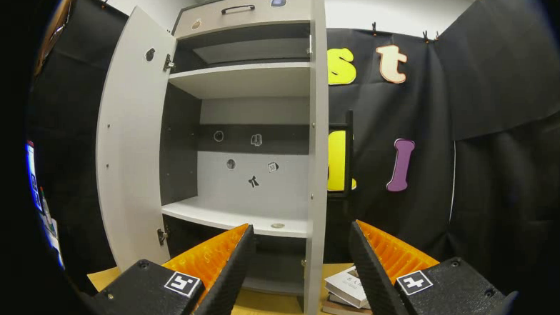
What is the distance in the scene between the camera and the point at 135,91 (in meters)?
0.45

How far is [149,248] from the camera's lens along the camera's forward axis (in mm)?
491

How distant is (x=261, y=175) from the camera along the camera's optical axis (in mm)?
775

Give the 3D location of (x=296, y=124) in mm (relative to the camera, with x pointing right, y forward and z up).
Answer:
(57, 740, 128)

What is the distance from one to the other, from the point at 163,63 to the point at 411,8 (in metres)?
1.53

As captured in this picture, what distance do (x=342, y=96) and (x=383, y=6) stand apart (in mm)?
854

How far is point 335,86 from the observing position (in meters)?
1.00

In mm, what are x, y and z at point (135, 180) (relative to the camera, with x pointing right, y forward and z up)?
(-397, 480, -73)

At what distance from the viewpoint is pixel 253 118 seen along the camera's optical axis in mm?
772

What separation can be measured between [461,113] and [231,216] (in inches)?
46.26

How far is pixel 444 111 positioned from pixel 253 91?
3.312ft

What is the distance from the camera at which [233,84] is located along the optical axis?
2.022ft

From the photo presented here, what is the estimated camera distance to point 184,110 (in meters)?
0.70

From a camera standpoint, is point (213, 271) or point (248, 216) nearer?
point (213, 271)

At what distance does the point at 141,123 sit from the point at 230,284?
0.58 metres

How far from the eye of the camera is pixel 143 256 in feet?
1.49

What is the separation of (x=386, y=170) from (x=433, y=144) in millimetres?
322

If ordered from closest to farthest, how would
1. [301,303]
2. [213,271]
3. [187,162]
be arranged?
[213,271]
[301,303]
[187,162]

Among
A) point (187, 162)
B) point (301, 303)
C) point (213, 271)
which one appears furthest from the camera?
point (187, 162)

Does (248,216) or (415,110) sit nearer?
(248,216)

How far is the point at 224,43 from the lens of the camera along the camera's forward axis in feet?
2.00

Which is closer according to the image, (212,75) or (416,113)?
(212,75)

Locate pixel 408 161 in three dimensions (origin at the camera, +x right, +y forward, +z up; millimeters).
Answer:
(649, 961, -25)
